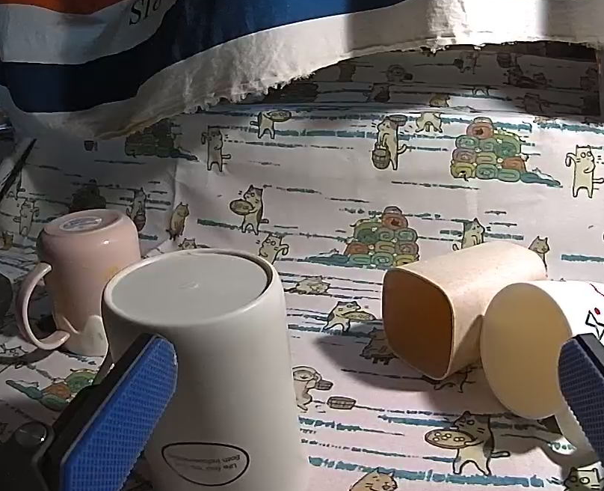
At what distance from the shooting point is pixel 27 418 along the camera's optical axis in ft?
0.809

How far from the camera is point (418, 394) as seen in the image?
27.1cm

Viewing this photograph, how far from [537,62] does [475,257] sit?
36.4 centimetres

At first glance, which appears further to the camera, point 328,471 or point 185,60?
point 185,60

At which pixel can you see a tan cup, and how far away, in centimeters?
(459,310), 25.5 centimeters

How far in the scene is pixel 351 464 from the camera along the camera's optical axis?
0.221 m

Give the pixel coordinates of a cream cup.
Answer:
(555,340)

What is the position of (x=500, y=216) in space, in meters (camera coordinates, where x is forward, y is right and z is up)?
(0.418, 0.192, 0.026)

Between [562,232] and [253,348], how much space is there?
1.174 feet

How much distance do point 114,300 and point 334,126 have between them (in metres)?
0.341

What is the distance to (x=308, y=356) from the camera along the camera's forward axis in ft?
1.049

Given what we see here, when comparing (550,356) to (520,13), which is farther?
(520,13)

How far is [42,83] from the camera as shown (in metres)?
0.492

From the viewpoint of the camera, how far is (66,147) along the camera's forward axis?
0.582 m

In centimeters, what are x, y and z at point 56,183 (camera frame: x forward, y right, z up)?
(59.5, -35.9, 7.9)

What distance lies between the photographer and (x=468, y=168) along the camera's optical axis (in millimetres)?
420

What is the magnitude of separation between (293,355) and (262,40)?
0.825 ft

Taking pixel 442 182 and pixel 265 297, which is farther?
pixel 442 182

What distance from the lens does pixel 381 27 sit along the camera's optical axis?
0.384 m
